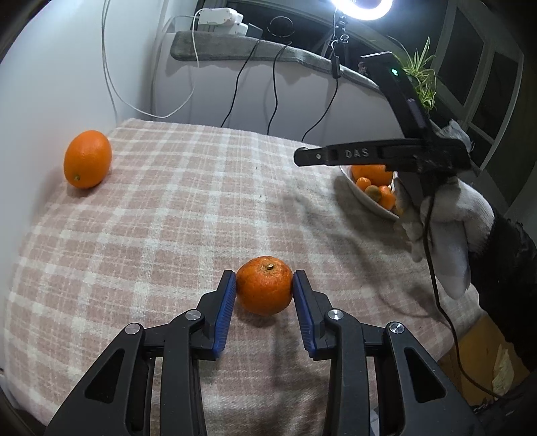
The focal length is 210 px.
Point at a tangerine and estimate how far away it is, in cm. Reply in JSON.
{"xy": [263, 284], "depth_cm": 11.3}
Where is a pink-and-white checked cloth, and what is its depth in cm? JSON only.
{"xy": [188, 201], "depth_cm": 19.9}
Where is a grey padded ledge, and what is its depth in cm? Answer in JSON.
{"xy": [234, 50], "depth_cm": 35.6}
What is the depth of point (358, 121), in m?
0.527
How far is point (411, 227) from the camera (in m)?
0.151
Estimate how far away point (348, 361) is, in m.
0.050
